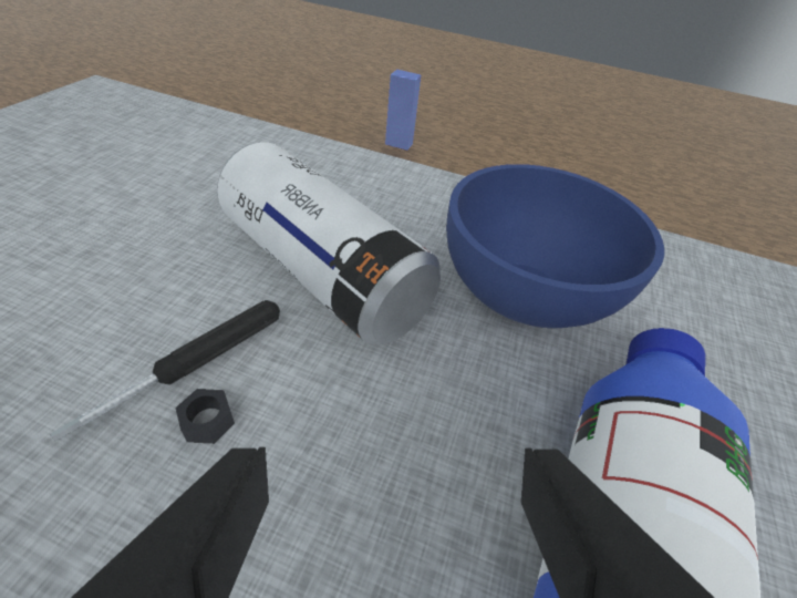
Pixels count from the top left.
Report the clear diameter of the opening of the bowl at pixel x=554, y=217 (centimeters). 10 cm
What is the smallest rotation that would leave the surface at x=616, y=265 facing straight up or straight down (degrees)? 65°
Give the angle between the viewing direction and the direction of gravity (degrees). 45°
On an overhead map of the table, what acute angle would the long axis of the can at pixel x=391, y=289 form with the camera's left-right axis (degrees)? 46°
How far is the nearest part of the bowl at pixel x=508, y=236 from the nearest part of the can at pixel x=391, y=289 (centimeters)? 1 cm
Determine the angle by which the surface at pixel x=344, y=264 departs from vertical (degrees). 45°
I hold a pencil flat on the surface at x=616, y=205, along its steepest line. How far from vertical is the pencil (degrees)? 2°
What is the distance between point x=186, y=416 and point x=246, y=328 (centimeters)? 5 cm
